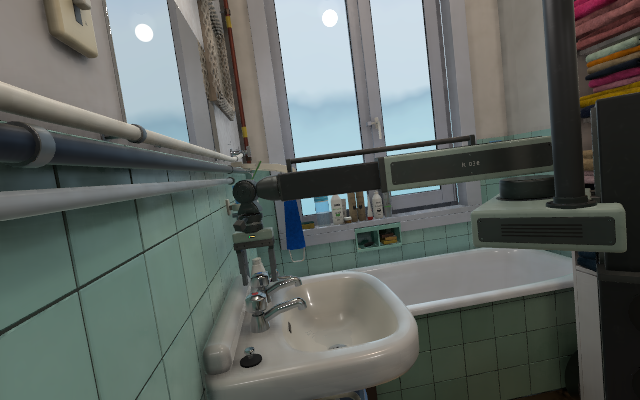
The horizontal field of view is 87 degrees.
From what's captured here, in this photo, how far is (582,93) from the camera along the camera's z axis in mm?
1280

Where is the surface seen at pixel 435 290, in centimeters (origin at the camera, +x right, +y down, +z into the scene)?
(72.1, 56.5, 211.2)

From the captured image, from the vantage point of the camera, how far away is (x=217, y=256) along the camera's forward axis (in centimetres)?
92.4

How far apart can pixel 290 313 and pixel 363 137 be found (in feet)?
4.676

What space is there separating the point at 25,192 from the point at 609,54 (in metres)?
1.542

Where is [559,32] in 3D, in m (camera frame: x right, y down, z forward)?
(0.480, -0.336, 0.679)

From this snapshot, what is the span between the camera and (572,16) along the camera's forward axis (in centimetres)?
67.3

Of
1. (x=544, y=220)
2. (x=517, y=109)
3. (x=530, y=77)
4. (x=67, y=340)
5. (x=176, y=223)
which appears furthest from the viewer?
(x=517, y=109)

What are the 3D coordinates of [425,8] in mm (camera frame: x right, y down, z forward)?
(667, -1211, 2140)

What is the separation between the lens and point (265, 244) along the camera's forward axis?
95.3cm

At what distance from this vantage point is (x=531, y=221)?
735 millimetres

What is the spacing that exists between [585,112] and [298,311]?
4.068ft

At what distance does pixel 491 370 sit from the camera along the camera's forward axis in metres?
1.522

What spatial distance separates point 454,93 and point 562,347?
1.502 meters

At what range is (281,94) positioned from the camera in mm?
2094

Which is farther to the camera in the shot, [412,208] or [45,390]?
[412,208]

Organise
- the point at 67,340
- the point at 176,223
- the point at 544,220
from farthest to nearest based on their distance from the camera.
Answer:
the point at 544,220, the point at 176,223, the point at 67,340

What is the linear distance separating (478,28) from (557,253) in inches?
56.59

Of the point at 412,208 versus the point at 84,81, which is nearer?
the point at 84,81

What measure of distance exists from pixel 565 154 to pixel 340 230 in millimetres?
1461

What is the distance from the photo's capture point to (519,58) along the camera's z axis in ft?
6.585

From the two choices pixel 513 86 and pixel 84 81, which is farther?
pixel 513 86

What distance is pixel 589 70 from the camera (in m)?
1.196
